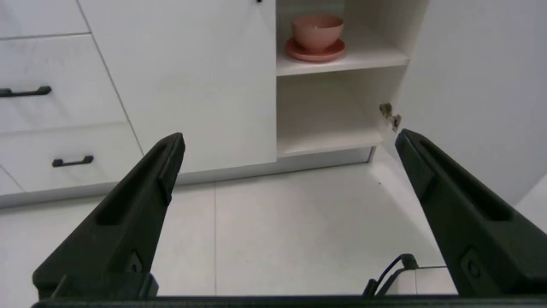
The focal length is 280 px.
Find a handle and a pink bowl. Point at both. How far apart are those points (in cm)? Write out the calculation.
Handle: pixel (57, 162), depth ~ 74.3 cm
Pink bowl: pixel (314, 35), depth ~ 72.4 cm
Difference in the image plane ~ 76.1 cm
Depth difference = 74.3 - 72.4 = 1.9 cm
Distance = sqrt(difference in the image plane**2 + depth difference**2) = sqrt(76.1**2 + 1.9**2) = 76.1 cm
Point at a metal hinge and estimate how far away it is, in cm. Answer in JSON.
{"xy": [386, 108], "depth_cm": 87.2}
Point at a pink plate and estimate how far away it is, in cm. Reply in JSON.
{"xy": [335, 50], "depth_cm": 74.9}
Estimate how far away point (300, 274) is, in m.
0.721
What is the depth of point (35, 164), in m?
0.756
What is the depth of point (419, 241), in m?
0.789
